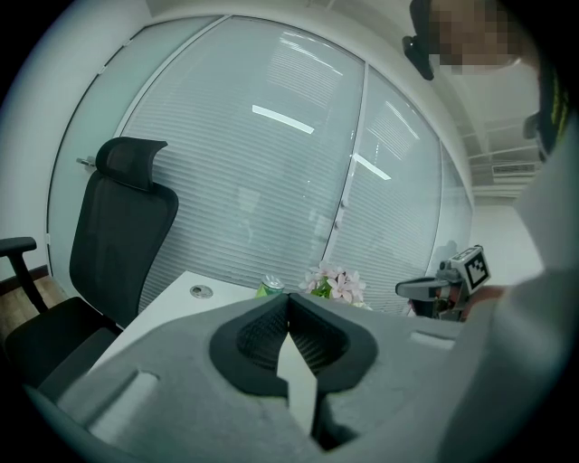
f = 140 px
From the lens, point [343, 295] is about 278 mm away.
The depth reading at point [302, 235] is 556 mm.
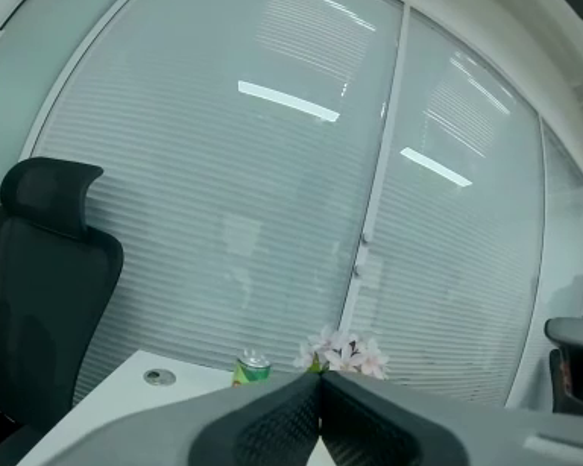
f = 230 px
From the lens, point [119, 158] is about 570 mm away.
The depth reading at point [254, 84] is 646 mm.
